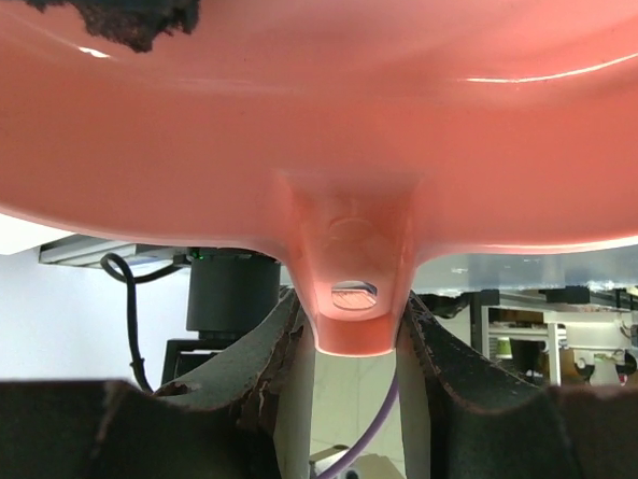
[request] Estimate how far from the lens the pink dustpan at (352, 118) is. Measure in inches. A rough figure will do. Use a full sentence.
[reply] From the viewpoint of this photo, the pink dustpan at (352, 118) is 4 inches away.
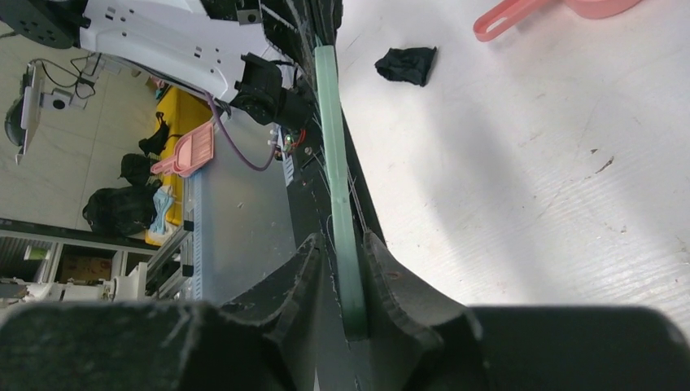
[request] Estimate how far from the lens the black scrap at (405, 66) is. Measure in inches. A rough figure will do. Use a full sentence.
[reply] From the viewpoint of this photo, the black scrap at (405, 66) is 19 inches away.
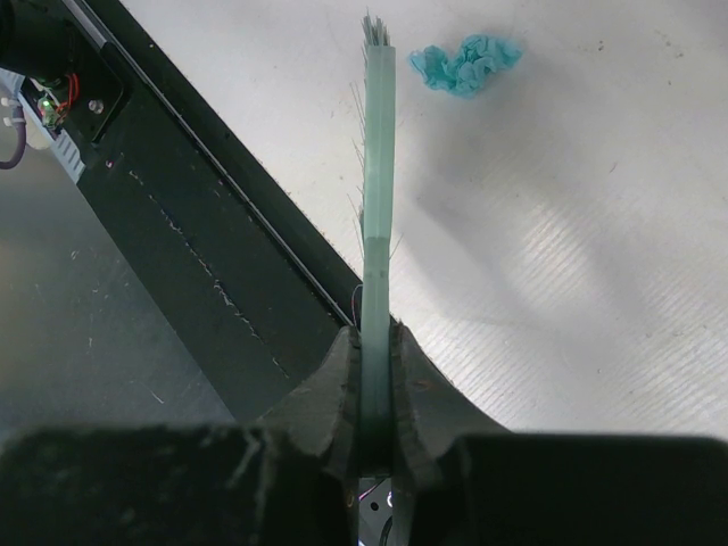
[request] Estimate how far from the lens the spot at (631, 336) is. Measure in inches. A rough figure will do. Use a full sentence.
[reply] From the viewpoint of this photo, the spot at (631, 336) is 11 inches away.
